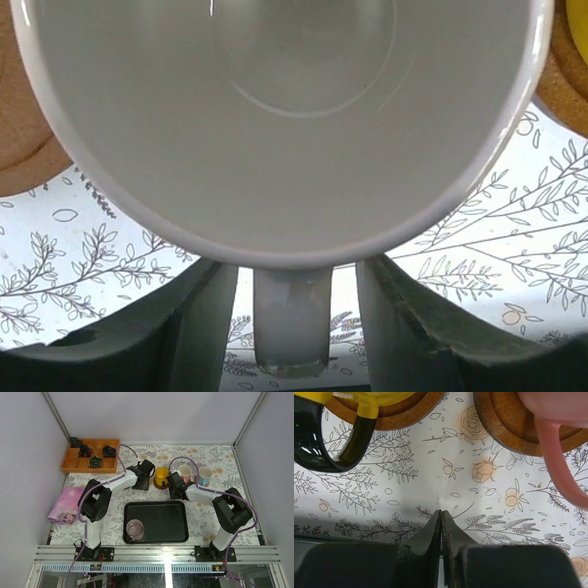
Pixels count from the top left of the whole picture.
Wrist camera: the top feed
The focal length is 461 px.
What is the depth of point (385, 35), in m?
0.123
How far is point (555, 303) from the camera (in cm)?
19.0
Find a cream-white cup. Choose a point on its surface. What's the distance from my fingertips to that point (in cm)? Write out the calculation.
Where the fingertips would meet: at (295, 252), depth ≈ 14.9 cm
Cream-white cup: at (280, 59), depth ≈ 13.0 cm
Forward = object depth - fingertip depth = 13.0 - 14.9 = -1.9 cm
Right of the fingertips ≈ -0.4 cm
Down from the fingertips ≈ -5.7 cm
Total distance = sqrt(forward^2 + right^2 + down^2) = sqrt((-1.9)^2 + (-0.4)^2 + (-5.7)^2) = 6.0 cm
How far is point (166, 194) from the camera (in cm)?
7.8
